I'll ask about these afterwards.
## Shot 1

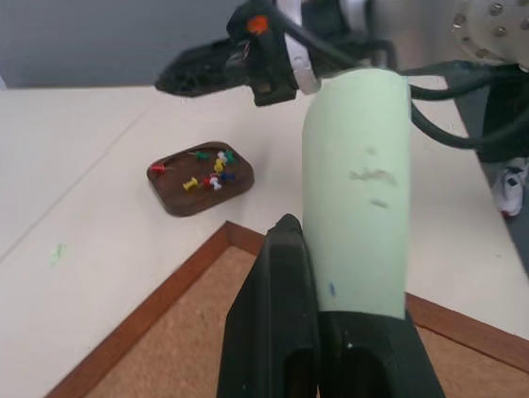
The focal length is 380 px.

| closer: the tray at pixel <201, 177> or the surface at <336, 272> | The surface at <336, 272>. |
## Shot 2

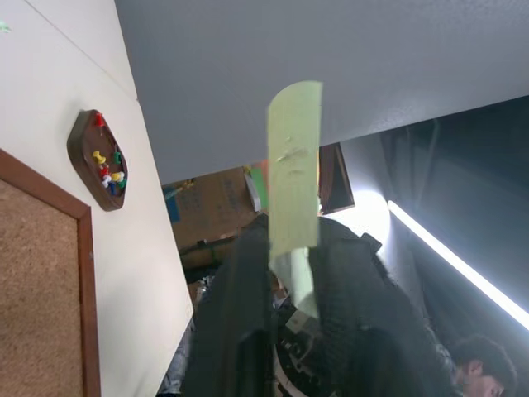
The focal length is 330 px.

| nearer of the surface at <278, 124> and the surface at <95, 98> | The surface at <278, 124>. |
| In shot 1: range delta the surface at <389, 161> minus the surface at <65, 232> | -10.2 in. |
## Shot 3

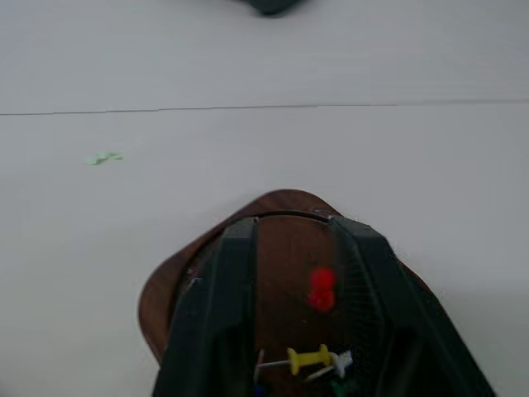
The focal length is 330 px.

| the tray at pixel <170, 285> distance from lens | 4.9 in. |
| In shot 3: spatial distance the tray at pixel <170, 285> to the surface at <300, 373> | 2.2 in. |
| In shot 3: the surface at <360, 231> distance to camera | 3.1 in. |
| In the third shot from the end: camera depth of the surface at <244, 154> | 15.6 in. |
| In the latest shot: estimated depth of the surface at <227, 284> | 2.6 in. |
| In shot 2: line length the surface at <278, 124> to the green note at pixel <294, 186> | 0.7 in. |
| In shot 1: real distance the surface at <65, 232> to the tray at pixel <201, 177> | 5.0 in. |
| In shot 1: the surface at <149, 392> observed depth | 7.7 in. |
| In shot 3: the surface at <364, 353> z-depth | 2.6 in. |
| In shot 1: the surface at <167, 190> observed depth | 13.4 in. |
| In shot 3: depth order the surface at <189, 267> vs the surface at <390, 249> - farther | The surface at <189, 267>. |
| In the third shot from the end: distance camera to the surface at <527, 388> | 6.9 in. |
